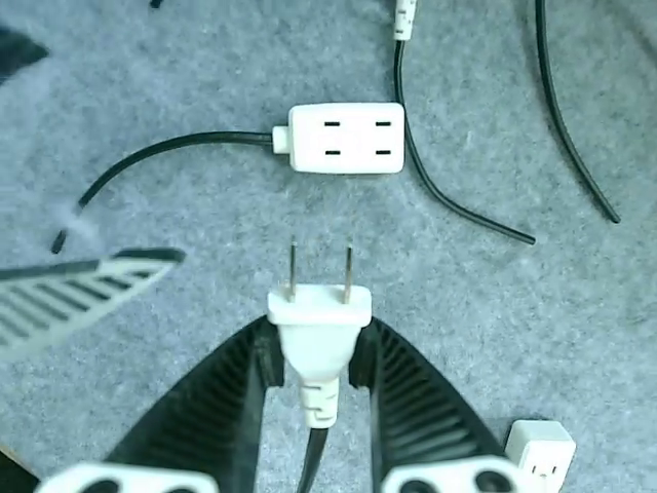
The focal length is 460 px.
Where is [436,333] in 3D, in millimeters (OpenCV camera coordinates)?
(51, 46, 246)

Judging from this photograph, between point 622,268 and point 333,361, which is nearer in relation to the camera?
point 333,361

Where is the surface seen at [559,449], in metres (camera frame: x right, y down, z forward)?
(0.119, 0.109, 0.251)

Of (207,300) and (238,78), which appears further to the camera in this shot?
(207,300)

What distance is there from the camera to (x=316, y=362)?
111 millimetres

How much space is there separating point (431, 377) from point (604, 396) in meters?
0.22

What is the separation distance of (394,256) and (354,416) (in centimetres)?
9.6

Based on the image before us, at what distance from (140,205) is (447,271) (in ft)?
0.51

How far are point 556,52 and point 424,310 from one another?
13.7 centimetres

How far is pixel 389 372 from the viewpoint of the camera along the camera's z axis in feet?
0.33

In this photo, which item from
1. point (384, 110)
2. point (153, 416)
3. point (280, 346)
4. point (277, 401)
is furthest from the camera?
point (277, 401)

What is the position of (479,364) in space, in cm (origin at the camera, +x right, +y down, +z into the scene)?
(7.6, 6.4, 25.4)

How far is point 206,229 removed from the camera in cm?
22.4

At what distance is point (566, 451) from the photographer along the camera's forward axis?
25.2 cm

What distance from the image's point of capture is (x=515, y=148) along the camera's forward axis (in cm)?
22.3

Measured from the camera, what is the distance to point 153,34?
0.20m

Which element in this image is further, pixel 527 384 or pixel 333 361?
pixel 527 384

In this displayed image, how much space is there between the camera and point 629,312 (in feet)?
0.83

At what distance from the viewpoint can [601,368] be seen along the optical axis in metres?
0.26

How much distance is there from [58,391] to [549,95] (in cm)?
28.6

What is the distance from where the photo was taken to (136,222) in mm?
221

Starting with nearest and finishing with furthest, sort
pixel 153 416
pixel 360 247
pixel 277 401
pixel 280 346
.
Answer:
pixel 153 416 → pixel 280 346 → pixel 360 247 → pixel 277 401

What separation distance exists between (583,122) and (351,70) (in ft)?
0.37
